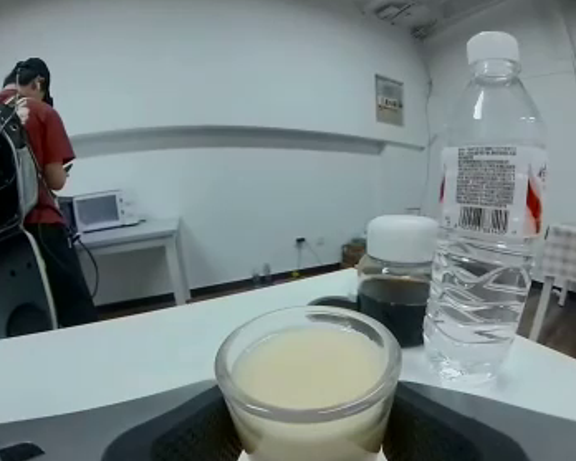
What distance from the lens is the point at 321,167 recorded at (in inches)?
98.87

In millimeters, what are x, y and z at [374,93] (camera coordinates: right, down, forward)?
(920, -1533, 2516)

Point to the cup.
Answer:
(307, 405)

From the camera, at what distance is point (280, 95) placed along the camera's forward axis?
2178 mm

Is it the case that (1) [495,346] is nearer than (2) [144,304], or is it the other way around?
(1) [495,346]

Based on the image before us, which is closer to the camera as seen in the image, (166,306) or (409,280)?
(409,280)

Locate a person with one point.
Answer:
(52,136)

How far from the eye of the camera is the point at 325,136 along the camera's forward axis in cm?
247.0

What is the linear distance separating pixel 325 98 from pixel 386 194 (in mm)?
1293

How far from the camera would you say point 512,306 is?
0.365 feet

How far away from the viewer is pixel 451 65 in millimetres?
2378

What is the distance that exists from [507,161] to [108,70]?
8.258ft

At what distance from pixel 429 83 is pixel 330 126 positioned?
1646 mm

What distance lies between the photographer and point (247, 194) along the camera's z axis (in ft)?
7.530

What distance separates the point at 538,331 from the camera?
981mm

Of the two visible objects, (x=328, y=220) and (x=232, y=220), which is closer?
(x=232, y=220)

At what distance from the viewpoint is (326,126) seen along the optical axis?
2385 millimetres

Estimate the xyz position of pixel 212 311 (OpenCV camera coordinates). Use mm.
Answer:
(-91, 95, 283)

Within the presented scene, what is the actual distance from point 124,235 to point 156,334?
116.5 centimetres
